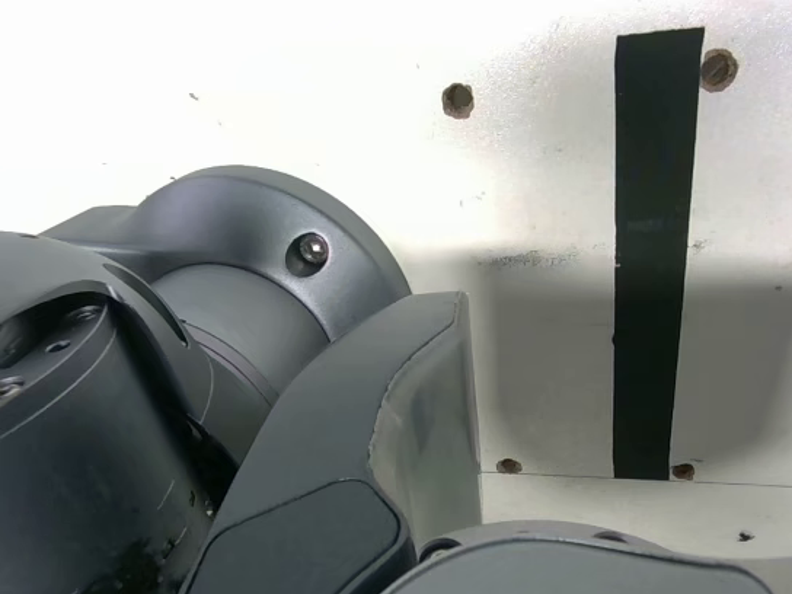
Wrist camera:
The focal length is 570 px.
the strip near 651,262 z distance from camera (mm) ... 166
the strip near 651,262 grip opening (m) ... 0.020
